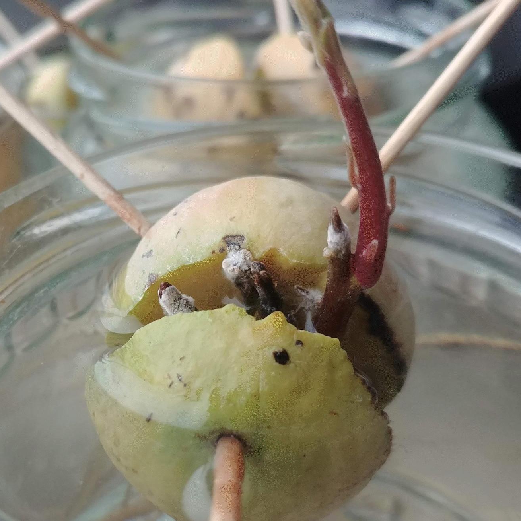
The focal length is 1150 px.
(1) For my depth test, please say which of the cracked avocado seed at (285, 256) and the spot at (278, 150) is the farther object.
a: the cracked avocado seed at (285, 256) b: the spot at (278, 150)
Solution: b: the spot at (278, 150)
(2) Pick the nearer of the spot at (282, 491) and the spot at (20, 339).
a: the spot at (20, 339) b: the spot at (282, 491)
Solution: b: the spot at (282, 491)
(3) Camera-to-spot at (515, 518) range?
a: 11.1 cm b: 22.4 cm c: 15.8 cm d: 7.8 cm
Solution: c: 15.8 cm
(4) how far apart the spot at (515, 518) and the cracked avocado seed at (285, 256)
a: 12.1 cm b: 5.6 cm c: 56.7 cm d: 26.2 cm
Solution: b: 5.6 cm
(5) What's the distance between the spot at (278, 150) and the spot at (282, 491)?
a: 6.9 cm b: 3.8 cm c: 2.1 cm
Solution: a: 6.9 cm
